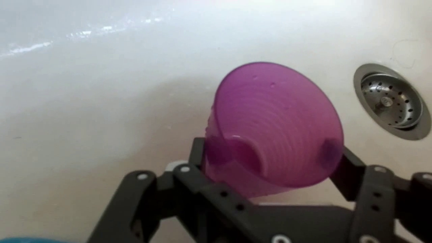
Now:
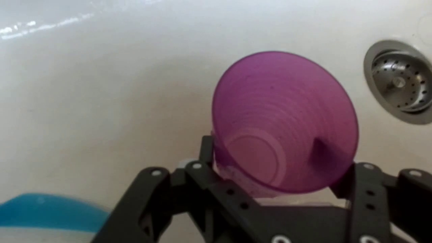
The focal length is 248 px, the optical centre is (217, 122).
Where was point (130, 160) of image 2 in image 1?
hidden
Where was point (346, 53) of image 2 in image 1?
[337, 75]
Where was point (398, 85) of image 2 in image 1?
[386, 104]
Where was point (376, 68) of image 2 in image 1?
[363, 89]
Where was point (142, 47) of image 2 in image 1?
[141, 67]
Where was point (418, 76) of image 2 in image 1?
[402, 95]
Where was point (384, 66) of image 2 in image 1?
[369, 88]
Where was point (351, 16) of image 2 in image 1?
[336, 42]
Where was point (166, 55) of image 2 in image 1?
[167, 76]
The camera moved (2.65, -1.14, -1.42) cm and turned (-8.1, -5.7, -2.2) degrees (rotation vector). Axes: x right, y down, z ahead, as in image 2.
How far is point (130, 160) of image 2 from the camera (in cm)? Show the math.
In image 1: hidden, so can't triangulate
Estimated depth ≈ 20.0 cm
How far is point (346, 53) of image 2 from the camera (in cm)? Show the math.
In image 1: (337, 75)
Lens distortion: small
With the camera's turn undone = (337, 75) rotated by (8.1, 5.7, 2.2) degrees = (377, 39)
Parallax in x = 377 − 346 = 31 px
Pixels from centre = 377 − 217 = 160 px
Depth = (focal length × move right − pixels from centre × move ahead) / parallax = (248 × 2.65 − 160 × (-1.42)) / 31 = (657.2 − (-227.2)) / 31 = 884.4 / 31 = 28.5 cm
